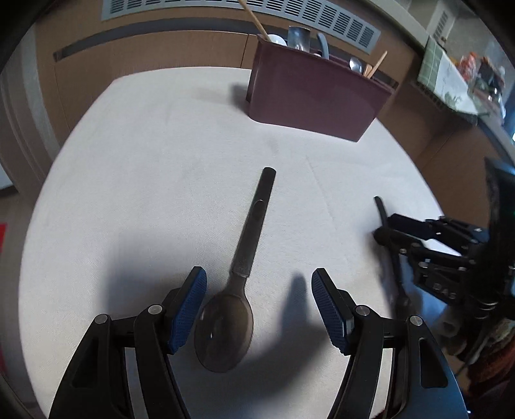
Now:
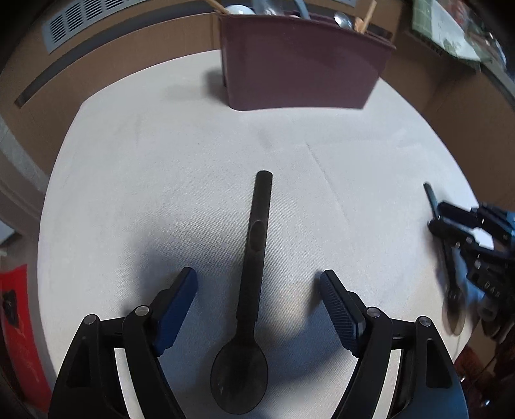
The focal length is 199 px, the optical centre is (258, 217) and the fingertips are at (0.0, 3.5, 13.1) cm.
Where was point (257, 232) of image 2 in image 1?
[258, 208]
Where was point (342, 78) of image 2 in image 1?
[344, 113]
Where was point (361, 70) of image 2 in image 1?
[361, 109]
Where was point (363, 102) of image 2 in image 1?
[358, 136]
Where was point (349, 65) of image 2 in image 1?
[351, 103]
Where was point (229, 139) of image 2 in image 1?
[245, 139]
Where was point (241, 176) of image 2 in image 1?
[251, 167]
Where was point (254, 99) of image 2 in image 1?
[270, 115]
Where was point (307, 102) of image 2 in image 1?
[312, 127]
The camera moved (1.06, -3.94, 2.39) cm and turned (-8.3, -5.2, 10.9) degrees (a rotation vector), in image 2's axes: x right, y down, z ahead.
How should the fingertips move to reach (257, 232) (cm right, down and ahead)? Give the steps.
Match in image 1: (258, 208)
Lens distortion: small
Without the rotation = (258, 208) rotated by (8.3, 5.2, -10.9) degrees = (272, 177)
Shift in y = 177 - 232 = -55 px
Pixels from centre = 177 - 217 = -40 px
Depth = (focal length × move down - pixels from centre × move ahead) / shift = (199 × (-3.94) - (-40) × 2.39) / (-55) = (-784.06 - (-95.6)) / (-55) = -688.46 / (-55) = 12.5 cm
Right of the camera = (x - centre x) × depth / focal length = (257 - 258) × 12.5 / 199 = -0.1 cm
Down from the camera = (y - centre y) × depth / focal length = (232 - 217) × 12.5 / 199 = 0.9 cm
Offset = (right, down, depth) - fingertips = (-0.1, 0.9, 12.5) - (0.0, 3.5, 13.1) = (-0.1, -2.6, -0.6) cm
Between the fingers? no
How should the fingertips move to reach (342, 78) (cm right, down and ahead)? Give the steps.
Match in image 1: (344, 113)
Lens distortion: too large to triangulate
Estimated depth ≈ 15.8 cm
Right of the camera ≈ 9.0 cm
Down from the camera ≈ -14.8 cm
Offset = (right, down, depth) - fingertips = (9.0, -14.8, 15.8) - (0.0, 3.5, 13.1) = (9.0, -18.3, 2.7) cm
Between the fingers? no
